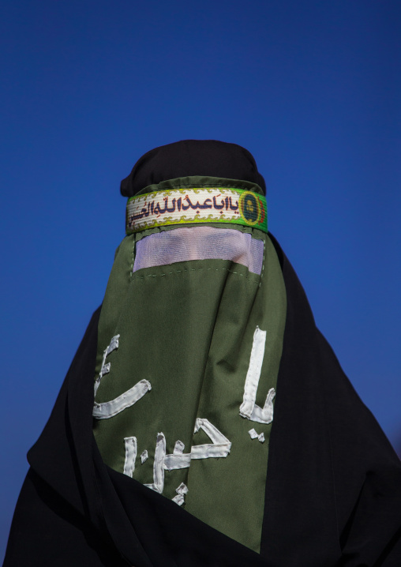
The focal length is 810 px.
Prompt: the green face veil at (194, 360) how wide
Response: 0.219 meters

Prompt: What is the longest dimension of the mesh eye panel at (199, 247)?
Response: 0.156 meters

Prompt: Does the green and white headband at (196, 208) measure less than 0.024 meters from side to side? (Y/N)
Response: N

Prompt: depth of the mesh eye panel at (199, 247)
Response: 1.012 meters

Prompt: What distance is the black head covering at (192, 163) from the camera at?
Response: 1.052 meters

